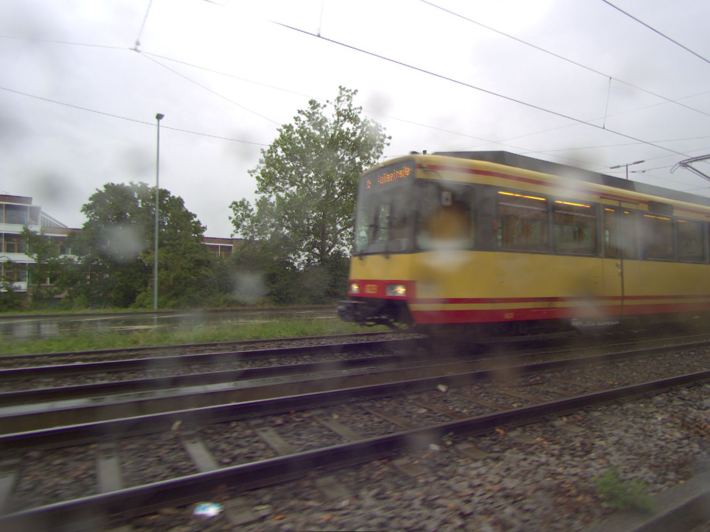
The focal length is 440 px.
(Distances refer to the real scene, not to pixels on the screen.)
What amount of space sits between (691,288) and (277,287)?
20335 millimetres

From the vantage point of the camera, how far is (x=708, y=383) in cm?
609

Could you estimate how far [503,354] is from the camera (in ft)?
25.0

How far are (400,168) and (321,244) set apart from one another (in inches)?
840

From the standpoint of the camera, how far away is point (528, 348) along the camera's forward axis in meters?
8.22

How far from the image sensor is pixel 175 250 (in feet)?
83.1

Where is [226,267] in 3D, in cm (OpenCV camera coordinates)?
(-788, 9, 2655)

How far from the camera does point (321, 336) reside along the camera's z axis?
383 inches

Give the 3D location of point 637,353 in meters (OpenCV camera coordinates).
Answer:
(5.38, 1.61, 8.49)

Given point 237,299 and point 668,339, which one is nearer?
point 668,339

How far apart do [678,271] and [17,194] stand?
263 ft

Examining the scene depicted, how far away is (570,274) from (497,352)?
2937mm

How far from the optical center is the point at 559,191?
917 cm

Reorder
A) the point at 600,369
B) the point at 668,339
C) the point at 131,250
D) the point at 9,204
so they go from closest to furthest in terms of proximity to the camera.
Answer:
1. the point at 600,369
2. the point at 668,339
3. the point at 131,250
4. the point at 9,204

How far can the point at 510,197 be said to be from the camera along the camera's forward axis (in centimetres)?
836

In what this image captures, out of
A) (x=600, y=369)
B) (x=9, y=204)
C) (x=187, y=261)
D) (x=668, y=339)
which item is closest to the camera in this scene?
(x=600, y=369)

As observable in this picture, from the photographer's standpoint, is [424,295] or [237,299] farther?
[237,299]

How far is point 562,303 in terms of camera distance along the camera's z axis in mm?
9143

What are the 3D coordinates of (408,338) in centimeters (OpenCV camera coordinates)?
(114, 151, 949)

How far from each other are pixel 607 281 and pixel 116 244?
34090 mm

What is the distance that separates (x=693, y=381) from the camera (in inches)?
243

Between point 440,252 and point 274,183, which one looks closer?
point 440,252

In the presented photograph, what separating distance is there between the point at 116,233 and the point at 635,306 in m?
31.9
